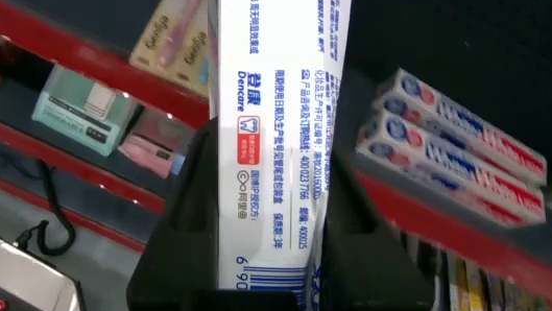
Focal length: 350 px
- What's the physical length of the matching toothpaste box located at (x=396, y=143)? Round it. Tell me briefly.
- close to 21 centimeters
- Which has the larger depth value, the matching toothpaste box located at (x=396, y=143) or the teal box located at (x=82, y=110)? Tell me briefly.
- Farther: the teal box
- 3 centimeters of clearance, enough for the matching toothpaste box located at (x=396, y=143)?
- No
